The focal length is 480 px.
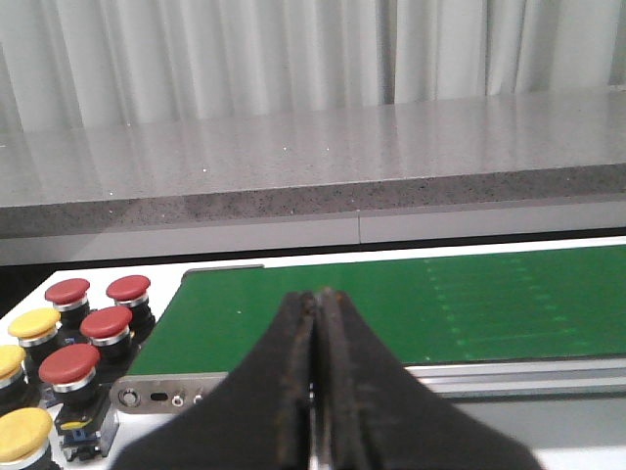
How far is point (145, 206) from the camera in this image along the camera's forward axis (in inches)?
24.33

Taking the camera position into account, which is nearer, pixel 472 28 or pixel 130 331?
pixel 130 331

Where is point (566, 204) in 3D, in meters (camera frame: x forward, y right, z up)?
(0.592, 0.310, 0.011)

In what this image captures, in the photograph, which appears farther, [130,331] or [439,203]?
[439,203]

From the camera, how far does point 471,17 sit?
3.569ft

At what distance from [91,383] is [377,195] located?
0.374 metres

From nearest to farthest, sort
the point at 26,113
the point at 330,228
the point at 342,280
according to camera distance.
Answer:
the point at 342,280 < the point at 330,228 < the point at 26,113

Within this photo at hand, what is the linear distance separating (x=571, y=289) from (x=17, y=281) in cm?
68.8

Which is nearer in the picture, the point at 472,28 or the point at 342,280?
the point at 342,280

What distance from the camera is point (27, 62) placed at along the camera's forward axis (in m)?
1.067

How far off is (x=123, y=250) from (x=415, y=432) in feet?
2.131

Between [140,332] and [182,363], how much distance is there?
129 mm

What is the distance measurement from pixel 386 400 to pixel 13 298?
76.5 cm

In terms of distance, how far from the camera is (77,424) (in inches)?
13.17

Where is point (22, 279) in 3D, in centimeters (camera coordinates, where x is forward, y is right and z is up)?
(67.8, -40.7, -9.3)

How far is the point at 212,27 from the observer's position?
103.6 centimetres

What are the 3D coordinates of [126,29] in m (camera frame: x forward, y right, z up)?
(1.037, -0.401, 0.393)

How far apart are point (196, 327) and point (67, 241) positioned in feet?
1.203

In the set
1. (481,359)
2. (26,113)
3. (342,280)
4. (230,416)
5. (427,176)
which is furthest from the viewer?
(26,113)

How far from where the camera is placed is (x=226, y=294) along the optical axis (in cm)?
41.9

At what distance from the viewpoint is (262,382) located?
0.250ft

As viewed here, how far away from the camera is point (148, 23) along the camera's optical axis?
40.67 inches

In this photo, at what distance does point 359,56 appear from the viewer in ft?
3.639
